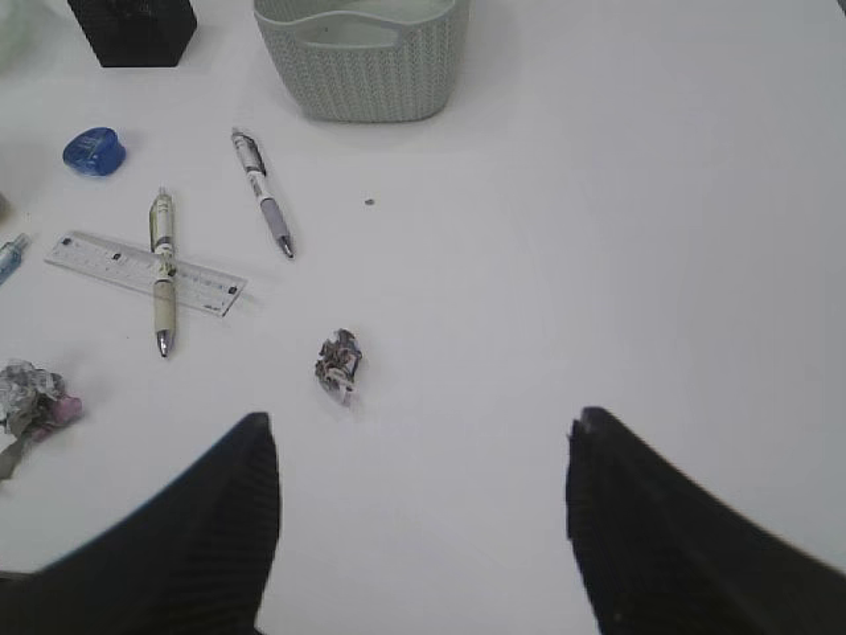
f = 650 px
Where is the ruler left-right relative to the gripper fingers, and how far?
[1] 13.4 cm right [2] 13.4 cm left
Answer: [2]
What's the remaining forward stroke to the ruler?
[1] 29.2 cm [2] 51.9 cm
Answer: [1]
